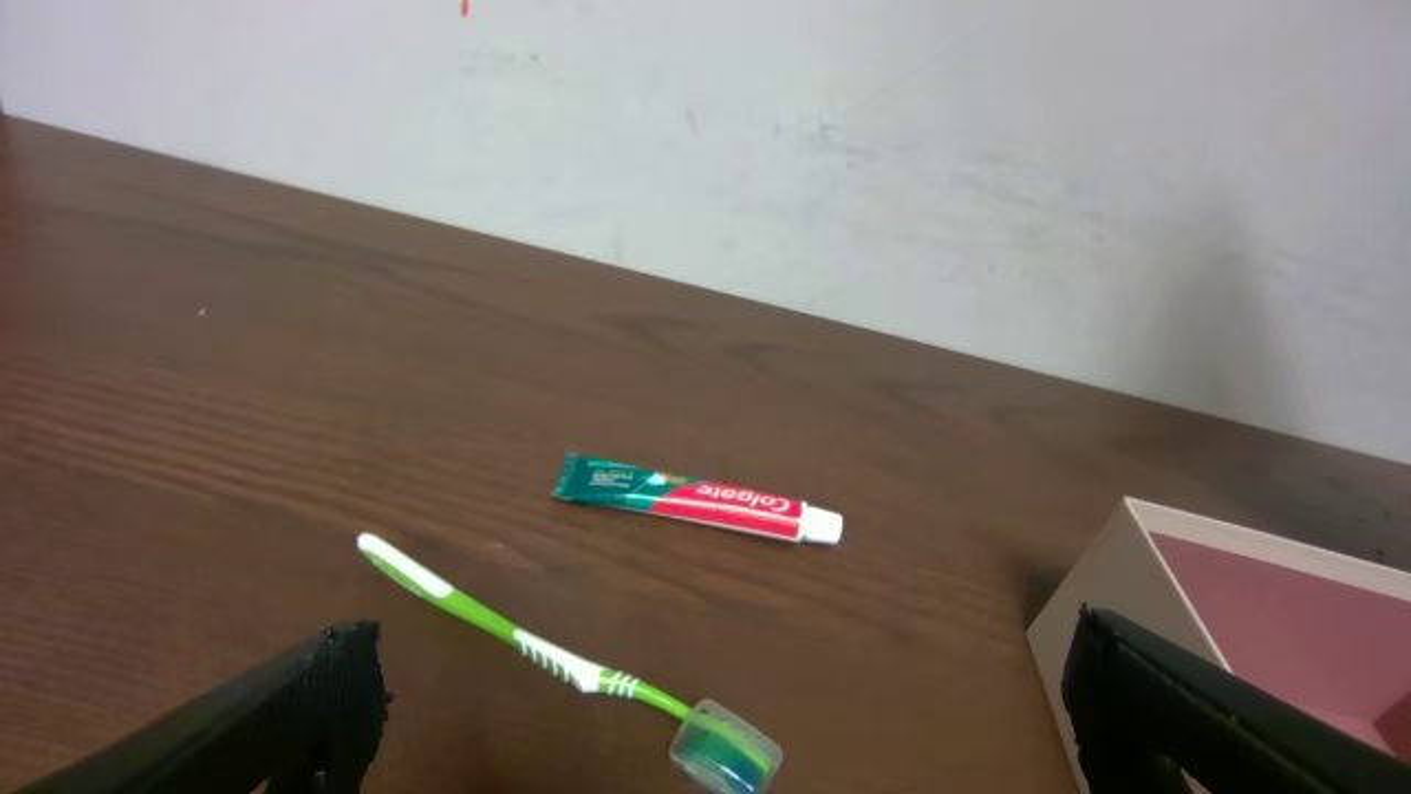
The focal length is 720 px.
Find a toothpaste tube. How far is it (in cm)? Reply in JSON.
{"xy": [605, 484], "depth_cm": 36.1}
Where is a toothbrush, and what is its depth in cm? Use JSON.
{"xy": [728, 753], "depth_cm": 25.2}
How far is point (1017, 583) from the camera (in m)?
0.39
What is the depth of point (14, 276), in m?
0.41
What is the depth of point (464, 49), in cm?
53.3
